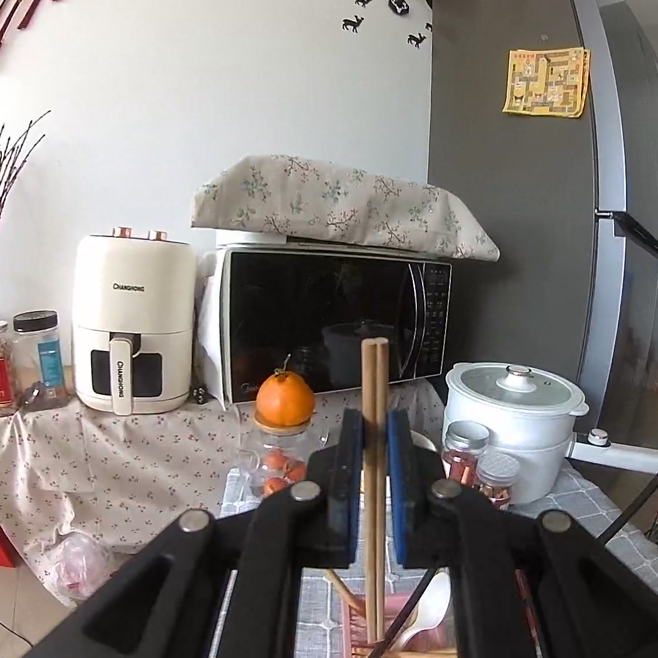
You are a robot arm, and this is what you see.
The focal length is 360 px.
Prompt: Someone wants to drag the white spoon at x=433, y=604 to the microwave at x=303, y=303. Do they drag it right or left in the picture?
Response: left

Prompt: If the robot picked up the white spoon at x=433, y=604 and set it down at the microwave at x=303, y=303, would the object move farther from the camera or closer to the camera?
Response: farther

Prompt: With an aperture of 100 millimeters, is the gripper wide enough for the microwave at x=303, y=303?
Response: No.

